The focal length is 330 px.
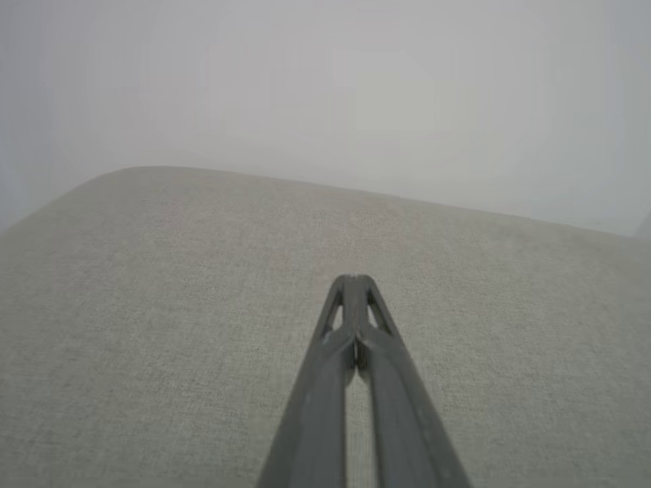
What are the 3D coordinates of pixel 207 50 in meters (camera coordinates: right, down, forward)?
(-0.197, -0.324, 0.558)

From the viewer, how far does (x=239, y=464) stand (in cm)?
18.4

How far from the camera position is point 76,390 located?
20.4 centimetres

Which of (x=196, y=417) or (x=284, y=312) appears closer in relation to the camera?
(x=196, y=417)

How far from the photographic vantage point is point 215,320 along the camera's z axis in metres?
0.250

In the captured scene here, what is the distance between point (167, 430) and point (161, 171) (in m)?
0.396

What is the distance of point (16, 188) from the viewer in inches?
28.81

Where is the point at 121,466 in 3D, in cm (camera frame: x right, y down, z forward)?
(-10.6, 11.6, 18.1)

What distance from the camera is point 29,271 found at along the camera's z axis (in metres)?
0.284

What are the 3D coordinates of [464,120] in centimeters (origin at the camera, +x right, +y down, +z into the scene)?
(25.7, -23.0, 59.1)

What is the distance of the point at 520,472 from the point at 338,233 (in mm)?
247

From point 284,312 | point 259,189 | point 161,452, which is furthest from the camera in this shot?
point 259,189

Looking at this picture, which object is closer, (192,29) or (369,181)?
(192,29)

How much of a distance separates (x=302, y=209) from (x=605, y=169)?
651 mm

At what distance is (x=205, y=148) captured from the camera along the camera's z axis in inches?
25.58

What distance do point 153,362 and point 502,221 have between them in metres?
0.391

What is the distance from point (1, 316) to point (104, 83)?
1.688 feet

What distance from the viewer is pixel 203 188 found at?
1.470ft

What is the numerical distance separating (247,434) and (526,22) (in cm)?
67.3

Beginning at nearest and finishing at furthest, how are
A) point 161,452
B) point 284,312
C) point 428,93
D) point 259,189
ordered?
point 161,452 → point 284,312 → point 259,189 → point 428,93

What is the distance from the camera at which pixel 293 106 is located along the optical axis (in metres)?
0.598

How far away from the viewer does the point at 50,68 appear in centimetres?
59.1

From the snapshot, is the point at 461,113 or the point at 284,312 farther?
the point at 461,113
